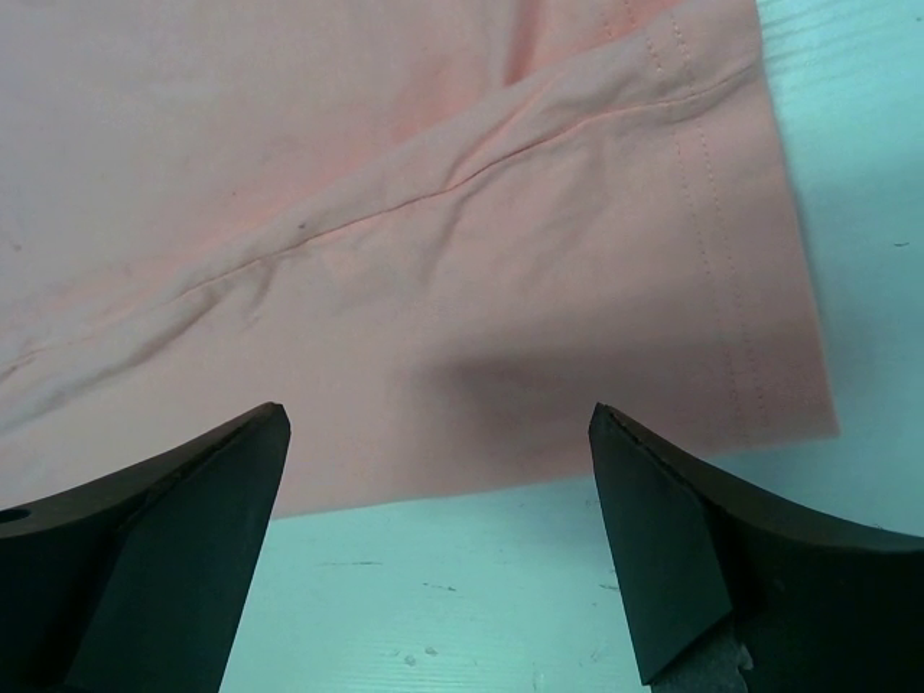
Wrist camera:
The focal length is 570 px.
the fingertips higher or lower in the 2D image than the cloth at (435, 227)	lower
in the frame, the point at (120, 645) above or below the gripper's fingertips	below
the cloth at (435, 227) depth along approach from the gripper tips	0.076 m
